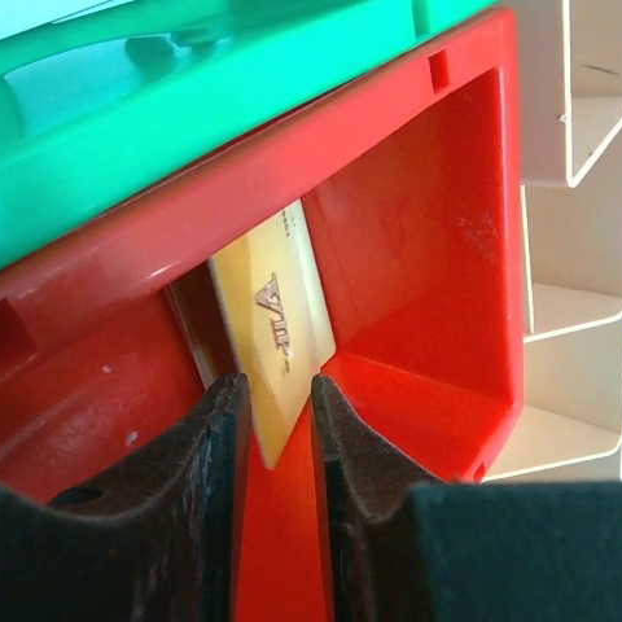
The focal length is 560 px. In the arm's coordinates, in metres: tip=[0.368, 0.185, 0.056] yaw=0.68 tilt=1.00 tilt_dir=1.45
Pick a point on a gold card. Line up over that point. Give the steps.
Gold card: pixel (277, 318)
Where the gripper would land: (202, 360)
Gap right in the image: about 0.023 m
Gap up in the image: about 0.010 m
Image right, in the arm's axes = (cos(yaw), sin(yaw)) = (cos(0.68), sin(0.68)) = (0.778, 0.629)
Image up, in the arm's axes = (-sin(yaw), cos(yaw)) = (-0.629, 0.778)
Move = gap right * image right + gap up * image up = 0.023 * (0.778, 0.629) + 0.010 * (-0.629, 0.778) = (0.012, 0.022) m
Target = tip + move = (0.368, 0.185) + (0.012, 0.022) = (0.380, 0.207) m
Distance to move = sqrt(0.012^2 + 0.022^2) = 0.025 m
Lined up already (within 0.02 m)? 0.025 >= 0.02, so no
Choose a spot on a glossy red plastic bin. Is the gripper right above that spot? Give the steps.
Glossy red plastic bin: pixel (421, 259)
Where the gripper would land: (202, 360)
Gap right in the image: about 0.045 m
Gap up in the image: about 0.030 m
Image right, in the arm's axes = (cos(yaw), sin(yaw)) = (cos(0.68), sin(0.68)) = (0.778, 0.629)
Image up, in the arm's axes = (-sin(yaw), cos(yaw)) = (-0.629, 0.778)
Move = gap right * image right + gap up * image up = 0.045 * (0.778, 0.629) + 0.030 * (-0.629, 0.778) = (0.016, 0.052) m
Target = tip + move = (0.368, 0.185) + (0.016, 0.052) = (0.384, 0.237) m
Distance to move = sqrt(0.016^2 + 0.052^2) = 0.054 m
Lined up (within 0.02 m)? 0.054 >= 0.02, so no
